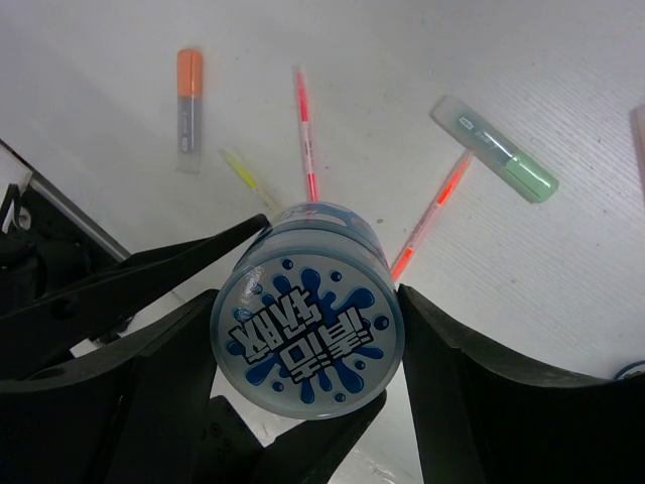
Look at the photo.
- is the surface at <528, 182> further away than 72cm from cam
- no
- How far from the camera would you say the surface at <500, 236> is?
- 34.7cm
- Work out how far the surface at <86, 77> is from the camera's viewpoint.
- 42.9cm
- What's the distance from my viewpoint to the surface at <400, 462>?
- 40.9cm
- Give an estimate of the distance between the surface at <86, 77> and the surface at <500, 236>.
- 45.6cm
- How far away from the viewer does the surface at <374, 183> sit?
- 36.8cm
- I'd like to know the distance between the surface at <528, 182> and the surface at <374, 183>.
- 12.8cm
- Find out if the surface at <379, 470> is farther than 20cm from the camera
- yes
